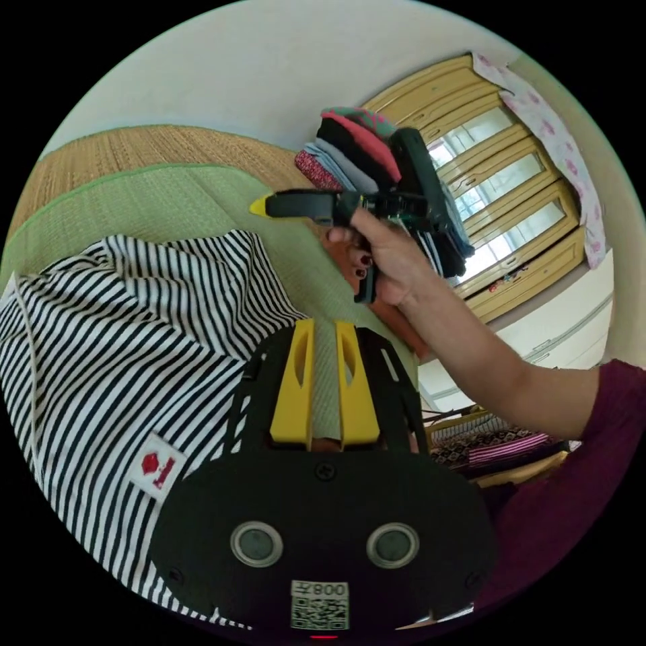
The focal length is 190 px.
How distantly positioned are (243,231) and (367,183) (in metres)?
0.725

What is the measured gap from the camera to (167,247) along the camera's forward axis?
0.599 feet

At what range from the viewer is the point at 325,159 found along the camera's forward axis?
65.7 cm

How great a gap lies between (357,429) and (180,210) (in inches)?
14.94

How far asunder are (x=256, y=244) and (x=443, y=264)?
0.900 metres

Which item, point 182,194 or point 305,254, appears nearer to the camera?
point 182,194

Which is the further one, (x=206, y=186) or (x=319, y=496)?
(x=206, y=186)

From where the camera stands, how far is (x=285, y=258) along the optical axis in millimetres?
369

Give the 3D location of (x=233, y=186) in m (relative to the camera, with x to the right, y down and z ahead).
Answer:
(-0.218, -0.338, 0.339)

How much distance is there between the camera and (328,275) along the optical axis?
45.9 centimetres

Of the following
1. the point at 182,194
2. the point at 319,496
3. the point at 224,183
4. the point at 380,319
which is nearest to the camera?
the point at 319,496

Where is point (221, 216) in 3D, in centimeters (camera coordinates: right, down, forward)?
(-19.3, -21.0, 28.2)

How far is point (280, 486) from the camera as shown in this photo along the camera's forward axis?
0.044 m

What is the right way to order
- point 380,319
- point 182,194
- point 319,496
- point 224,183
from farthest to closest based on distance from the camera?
point 380,319, point 224,183, point 182,194, point 319,496

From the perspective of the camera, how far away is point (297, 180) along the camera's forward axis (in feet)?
2.069

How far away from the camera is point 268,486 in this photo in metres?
0.043

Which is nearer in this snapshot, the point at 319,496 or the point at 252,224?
the point at 319,496

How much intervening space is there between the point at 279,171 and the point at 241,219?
454 millimetres

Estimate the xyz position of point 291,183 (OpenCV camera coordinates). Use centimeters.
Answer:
(-12.8, -55.1, 58.1)

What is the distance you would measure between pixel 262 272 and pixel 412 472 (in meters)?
0.320

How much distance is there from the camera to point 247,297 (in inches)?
10.33

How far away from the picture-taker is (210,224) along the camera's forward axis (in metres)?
0.259

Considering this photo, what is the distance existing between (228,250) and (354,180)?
0.764m
